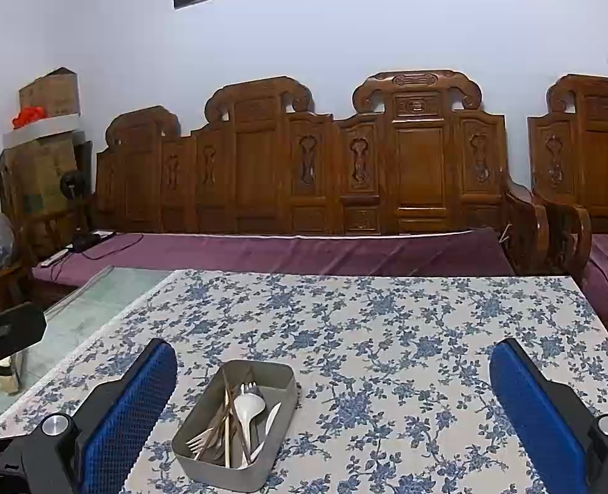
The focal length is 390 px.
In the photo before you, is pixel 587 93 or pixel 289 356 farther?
pixel 587 93

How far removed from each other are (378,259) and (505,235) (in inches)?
18.85

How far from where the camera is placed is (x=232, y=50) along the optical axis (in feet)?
5.292

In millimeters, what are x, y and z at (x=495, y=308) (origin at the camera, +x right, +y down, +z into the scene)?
(390, 130, 719)

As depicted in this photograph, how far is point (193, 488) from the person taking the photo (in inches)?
16.38

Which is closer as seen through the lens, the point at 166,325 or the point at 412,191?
the point at 166,325

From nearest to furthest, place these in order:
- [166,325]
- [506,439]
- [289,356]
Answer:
1. [506,439]
2. [289,356]
3. [166,325]

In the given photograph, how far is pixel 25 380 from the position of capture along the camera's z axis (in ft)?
2.067

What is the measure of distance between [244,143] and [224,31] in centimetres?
56.0

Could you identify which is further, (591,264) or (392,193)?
(392,193)

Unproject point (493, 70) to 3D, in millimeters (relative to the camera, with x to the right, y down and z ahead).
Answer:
(747, -705, 1297)

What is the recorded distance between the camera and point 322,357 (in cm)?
66.4

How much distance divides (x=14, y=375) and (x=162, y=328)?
0.362 metres

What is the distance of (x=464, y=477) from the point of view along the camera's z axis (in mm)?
382

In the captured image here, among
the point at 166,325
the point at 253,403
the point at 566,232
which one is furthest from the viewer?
the point at 566,232

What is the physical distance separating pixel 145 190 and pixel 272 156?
747 millimetres

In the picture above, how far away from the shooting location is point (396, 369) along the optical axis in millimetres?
605

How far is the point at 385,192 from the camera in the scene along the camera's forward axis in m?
1.507

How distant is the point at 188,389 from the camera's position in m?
0.609

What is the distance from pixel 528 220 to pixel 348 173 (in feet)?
2.562

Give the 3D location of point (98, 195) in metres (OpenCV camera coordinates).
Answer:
(-1.208, -0.289, 2.024)

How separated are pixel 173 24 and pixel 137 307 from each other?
149.2 centimetres

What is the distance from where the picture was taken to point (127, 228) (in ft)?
6.454
